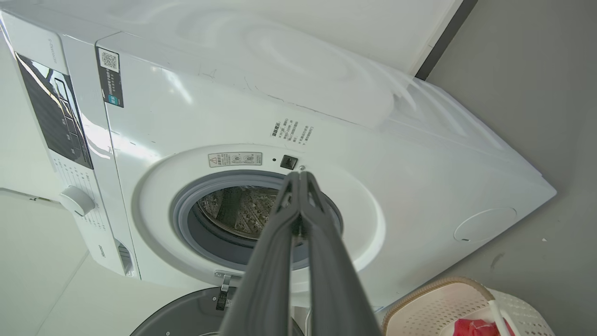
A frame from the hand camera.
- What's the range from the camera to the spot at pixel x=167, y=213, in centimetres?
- approx. 43.5 centimetres
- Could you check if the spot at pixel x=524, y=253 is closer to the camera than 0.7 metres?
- yes
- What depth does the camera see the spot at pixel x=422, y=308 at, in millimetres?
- approx. 486 millimetres
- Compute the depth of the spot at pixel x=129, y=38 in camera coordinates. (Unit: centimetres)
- approx. 25.9 centimetres
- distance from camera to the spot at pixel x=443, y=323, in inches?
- approx. 20.1 inches
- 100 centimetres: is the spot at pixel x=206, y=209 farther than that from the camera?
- no
